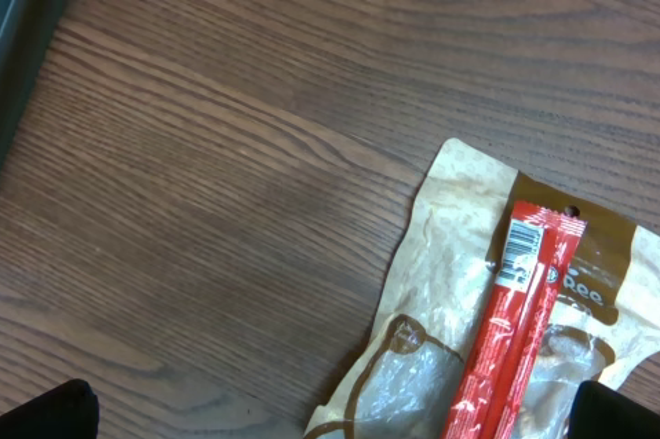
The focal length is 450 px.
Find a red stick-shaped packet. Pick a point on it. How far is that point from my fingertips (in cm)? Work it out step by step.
Where the fingertips would meet: pixel (323, 407), depth ≈ 9.5 cm
Red stick-shaped packet: pixel (544, 233), depth ≈ 21.2 cm
Forward = object depth - fingertip depth = 21.2 - 9.5 = 11.7 cm
Right of the fingertips ≈ 10.4 cm
Down from the fingertips ≈ -4.1 cm
Total distance = √(forward² + right² + down²) = √(11.7² + 10.4² + (-4.1)²) = 16.2 cm
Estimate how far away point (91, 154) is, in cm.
26.4
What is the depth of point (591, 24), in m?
0.25
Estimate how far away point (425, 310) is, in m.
0.23
